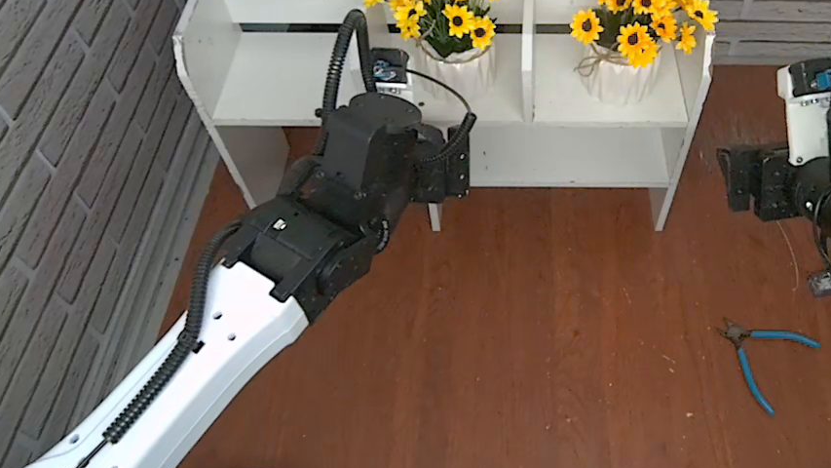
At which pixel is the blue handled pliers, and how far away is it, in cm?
(739, 337), 91.7 cm
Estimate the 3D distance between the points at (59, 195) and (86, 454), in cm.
54.2
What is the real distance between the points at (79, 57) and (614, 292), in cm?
75.2
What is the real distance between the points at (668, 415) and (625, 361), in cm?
8.2
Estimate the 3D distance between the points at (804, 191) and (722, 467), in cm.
39.7
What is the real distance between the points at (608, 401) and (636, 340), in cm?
8.7
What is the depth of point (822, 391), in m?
0.880
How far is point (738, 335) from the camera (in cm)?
91.7
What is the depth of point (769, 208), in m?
0.650
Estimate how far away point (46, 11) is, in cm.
81.4
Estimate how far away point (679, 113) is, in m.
0.834
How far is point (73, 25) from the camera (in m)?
0.867
